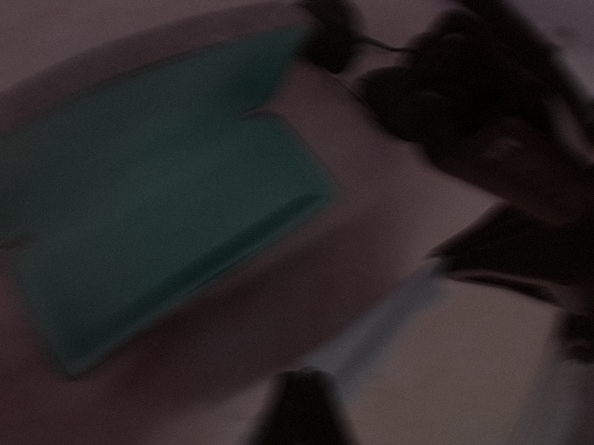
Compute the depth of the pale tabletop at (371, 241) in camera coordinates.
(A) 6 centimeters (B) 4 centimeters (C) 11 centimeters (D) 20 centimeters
D

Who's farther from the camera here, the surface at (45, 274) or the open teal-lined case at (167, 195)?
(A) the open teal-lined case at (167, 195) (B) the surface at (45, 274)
A

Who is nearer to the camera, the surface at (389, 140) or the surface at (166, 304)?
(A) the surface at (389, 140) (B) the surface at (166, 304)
B

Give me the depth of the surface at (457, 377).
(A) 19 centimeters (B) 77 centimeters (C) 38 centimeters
A

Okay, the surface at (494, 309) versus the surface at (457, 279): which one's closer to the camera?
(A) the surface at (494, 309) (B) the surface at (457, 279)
B

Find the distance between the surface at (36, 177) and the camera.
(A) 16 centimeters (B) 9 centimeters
B

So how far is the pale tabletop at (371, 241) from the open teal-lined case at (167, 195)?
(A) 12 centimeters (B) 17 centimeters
A

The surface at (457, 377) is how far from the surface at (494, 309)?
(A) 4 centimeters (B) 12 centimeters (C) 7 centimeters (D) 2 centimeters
C

